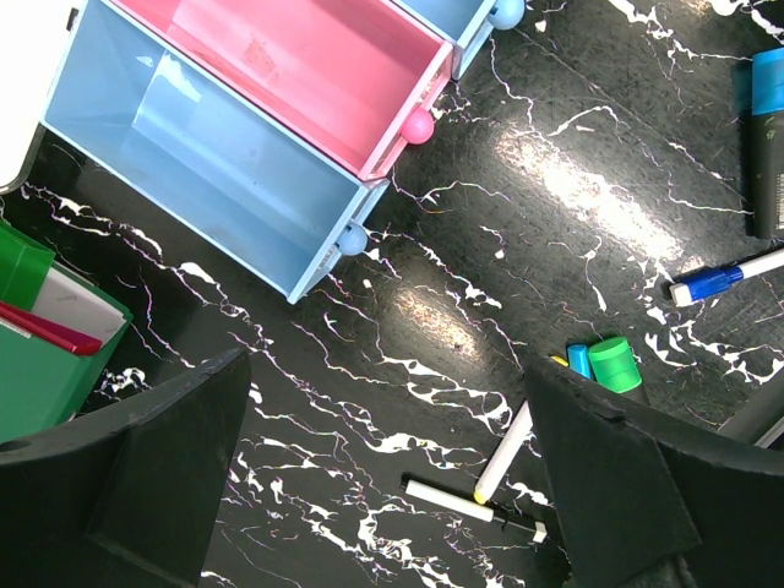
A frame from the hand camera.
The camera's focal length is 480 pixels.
Is the pink bin located at (349, 72) misaligned with the gripper by more than 0.5 inches, going by the line the gripper points along?
yes

In the wrist camera image, does the pink bin located at (349, 72) need to be moved right or left to be at the light blue bin located at (131, 101)?
left

With a forward move of 5 inches, do the fingertips end up beyond where they'd be level with the light blue bin located at (131, 101)?
no

